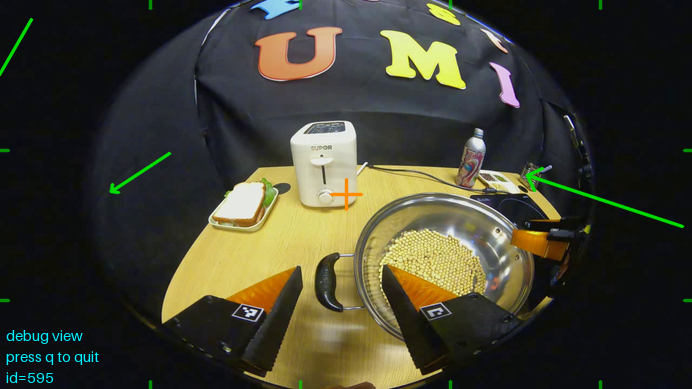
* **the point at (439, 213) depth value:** 0.24 m
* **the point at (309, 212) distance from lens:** 0.33 m
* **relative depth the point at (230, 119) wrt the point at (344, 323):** 0.28 m
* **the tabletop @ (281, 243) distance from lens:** 0.26 m
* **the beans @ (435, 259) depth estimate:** 0.21 m
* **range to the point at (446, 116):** 0.50 m
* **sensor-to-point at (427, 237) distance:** 0.24 m
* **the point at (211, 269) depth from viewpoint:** 0.20 m
